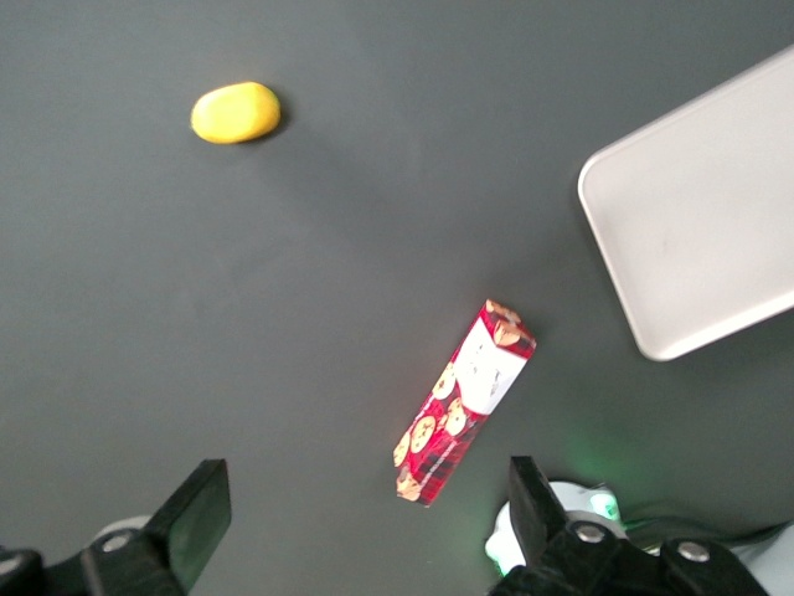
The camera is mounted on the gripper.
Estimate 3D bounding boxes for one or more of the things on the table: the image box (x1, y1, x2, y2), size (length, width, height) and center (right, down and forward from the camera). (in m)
yellow lemon: [191, 82, 280, 144], [0.077, 0.049, 0.043], [-0.151, -0.176, 0.463] m
red cookie box: [393, 299, 536, 507], [0.240, 0.050, 0.091], [0.069, 0.116, 0.552] m

